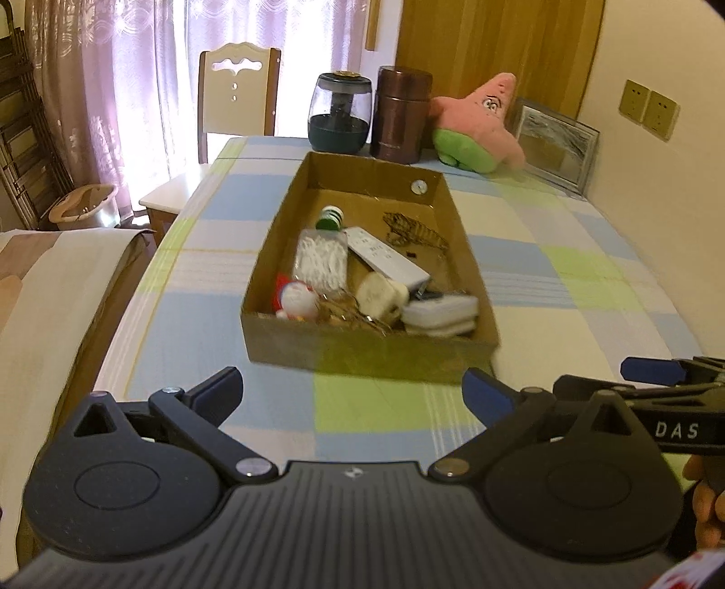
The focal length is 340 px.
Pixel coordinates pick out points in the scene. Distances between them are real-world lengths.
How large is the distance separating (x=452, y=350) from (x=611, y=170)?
0.688m

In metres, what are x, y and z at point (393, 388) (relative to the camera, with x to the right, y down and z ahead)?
(0.035, 0.090, 0.290)

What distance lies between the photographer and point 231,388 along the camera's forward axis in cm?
12.3

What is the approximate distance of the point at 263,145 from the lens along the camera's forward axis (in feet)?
2.140

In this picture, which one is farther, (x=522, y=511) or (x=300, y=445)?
(x=300, y=445)

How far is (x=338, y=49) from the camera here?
3.986 feet

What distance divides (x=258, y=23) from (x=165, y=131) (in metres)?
0.677

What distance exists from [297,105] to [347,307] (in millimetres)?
1351

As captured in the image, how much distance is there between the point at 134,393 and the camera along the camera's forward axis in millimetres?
247

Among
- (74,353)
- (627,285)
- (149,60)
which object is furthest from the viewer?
(149,60)

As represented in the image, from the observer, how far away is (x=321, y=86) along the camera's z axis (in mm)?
559

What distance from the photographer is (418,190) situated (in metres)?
0.523

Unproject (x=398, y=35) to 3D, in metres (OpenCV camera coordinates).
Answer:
(0.092, -0.517, 0.550)

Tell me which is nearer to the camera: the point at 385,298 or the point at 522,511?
the point at 522,511

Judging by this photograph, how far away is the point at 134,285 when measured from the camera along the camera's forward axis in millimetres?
840

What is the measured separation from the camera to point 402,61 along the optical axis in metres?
0.590

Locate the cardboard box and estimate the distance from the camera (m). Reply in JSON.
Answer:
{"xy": [363, 347], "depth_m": 0.264}

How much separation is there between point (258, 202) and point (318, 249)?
0.581 ft

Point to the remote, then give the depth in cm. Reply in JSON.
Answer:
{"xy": [385, 258], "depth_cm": 37.8}
